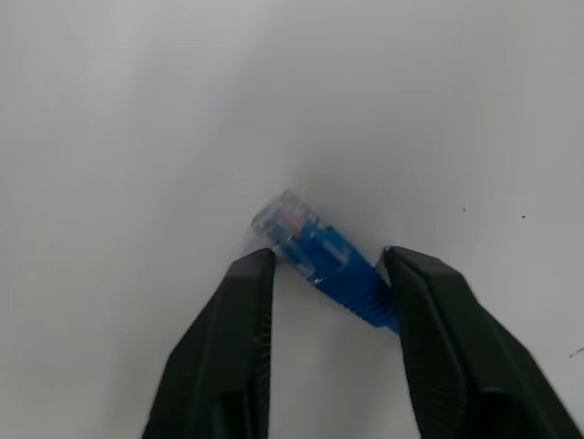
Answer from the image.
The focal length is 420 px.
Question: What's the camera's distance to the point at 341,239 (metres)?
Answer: 0.097 metres

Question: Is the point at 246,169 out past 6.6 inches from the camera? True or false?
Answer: False

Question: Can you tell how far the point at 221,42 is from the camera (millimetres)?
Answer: 90 millimetres

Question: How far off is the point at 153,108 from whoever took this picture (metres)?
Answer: 0.093 metres

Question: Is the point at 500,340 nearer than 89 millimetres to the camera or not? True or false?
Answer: True

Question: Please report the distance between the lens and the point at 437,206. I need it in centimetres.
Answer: 10.0 centimetres

